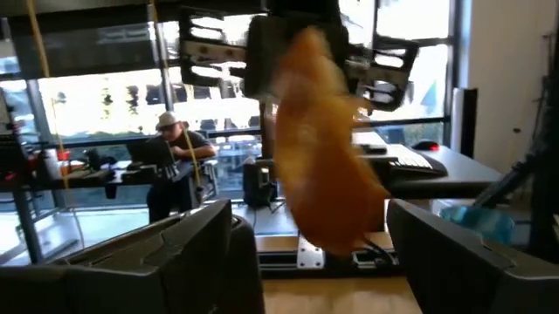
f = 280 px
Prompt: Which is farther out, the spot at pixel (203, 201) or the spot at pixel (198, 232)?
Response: The more distant is the spot at pixel (203, 201).

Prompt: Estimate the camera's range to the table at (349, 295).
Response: About 48 cm.

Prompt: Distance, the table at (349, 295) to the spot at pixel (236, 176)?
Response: Best guess: 282 cm.

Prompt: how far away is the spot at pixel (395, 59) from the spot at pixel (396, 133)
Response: Estimated: 303 cm.

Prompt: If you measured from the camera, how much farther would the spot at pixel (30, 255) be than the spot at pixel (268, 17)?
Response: Approximately 216 cm.

